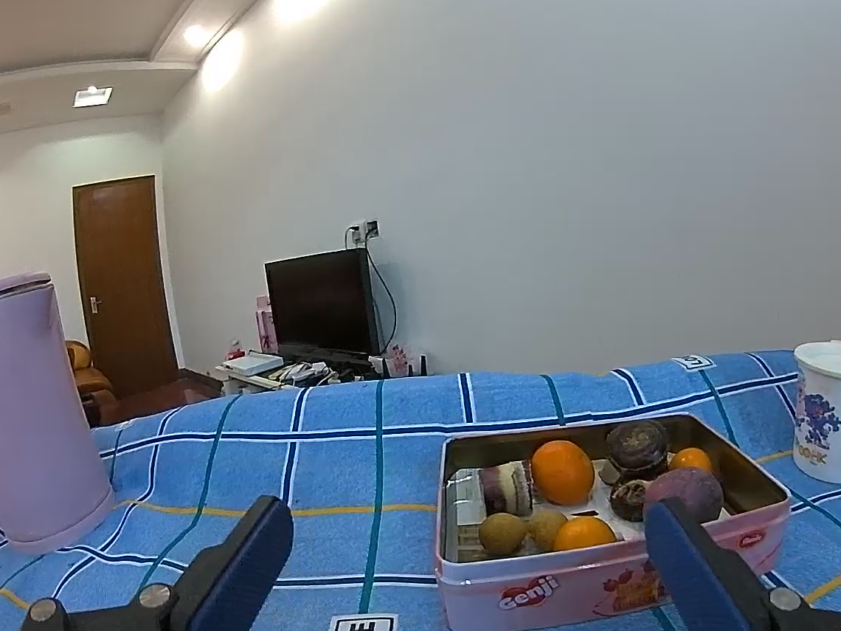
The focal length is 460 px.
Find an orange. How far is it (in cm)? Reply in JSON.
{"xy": [562, 469], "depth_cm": 30.2}
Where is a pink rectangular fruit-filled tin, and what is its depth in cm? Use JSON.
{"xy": [525, 592], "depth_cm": 19.7}
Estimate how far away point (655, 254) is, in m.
1.179
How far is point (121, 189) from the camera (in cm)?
312.9
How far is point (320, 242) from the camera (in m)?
2.079
